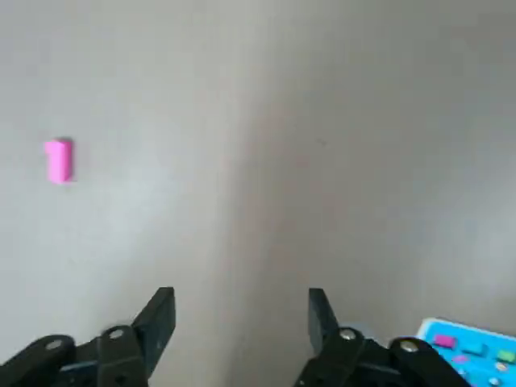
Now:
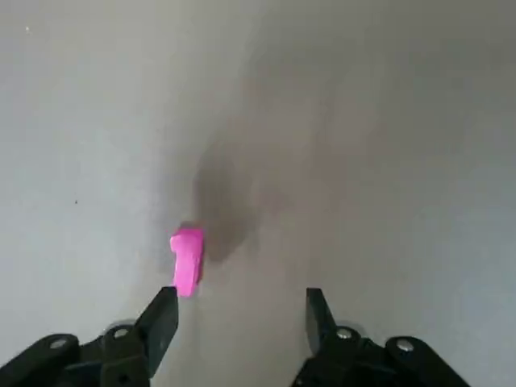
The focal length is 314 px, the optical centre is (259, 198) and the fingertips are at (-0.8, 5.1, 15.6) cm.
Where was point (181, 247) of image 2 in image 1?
[53, 149]
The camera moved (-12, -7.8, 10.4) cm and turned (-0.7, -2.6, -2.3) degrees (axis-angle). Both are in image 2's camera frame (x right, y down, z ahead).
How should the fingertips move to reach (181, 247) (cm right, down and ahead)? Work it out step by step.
In image 1: (53, 149)
Lens distortion: small
With the camera's turn undone = (53, 149) rotated by (0.7, 2.6, 2.3) degrees = (75, 139)
Parallax in y = 139 - 247 = -108 px
Pixels from centre = 139 - 198 = -59 px
Depth = (focal length * move down - pixels from centre * move ahead) / parallax = (314 * (-7.8) - (-59) * 10.4) / (-108) = (-2449.2 - (-613.6)) / (-108) = -1835.6 / (-108) = 17.0 cm
Right of the camera = (x - centre x) * depth / focal length = (181 - 259) * 17.0 / 314 = -4.2 cm
Down from the camera = (y - centre y) * depth / focal length = (247 - 198) * 17.0 / 314 = 2.7 cm
Offset = (right, down, depth) - fingertips = (-4.2, 2.7, 17.0) - (-0.8, 5.1, 15.6) = (-3.4, -2.4, 1.4) cm
If I closed now, would that point be between the fingertips? no
